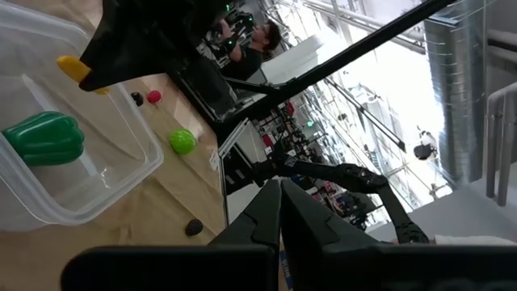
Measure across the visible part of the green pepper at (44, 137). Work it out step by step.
Physical size ≈ 4.3 cm
Endpoints: (34, 116), (58, 164)
Apparent size = √((58 − 34)² + (164 − 116)²) = 54 px
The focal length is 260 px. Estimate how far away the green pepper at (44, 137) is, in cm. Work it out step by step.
Distance = focal length × physical size ÷ apparent size = 260 × 4.3 ÷ 54 = 20.7 cm
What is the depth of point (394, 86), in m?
3.72
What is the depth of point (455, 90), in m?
2.64
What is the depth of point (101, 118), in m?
0.34
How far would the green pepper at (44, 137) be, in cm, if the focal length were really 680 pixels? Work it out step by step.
Distance = focal length × physical size ÷ apparent size = 680 × 4.3 ÷ 54 = 54.1 cm
